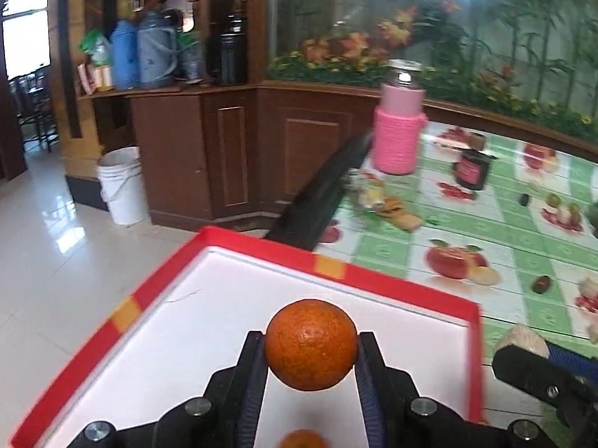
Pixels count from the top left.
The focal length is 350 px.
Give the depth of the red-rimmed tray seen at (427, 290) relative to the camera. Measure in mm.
roughly 276mm
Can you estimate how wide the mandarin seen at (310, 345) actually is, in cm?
roughly 3.1cm
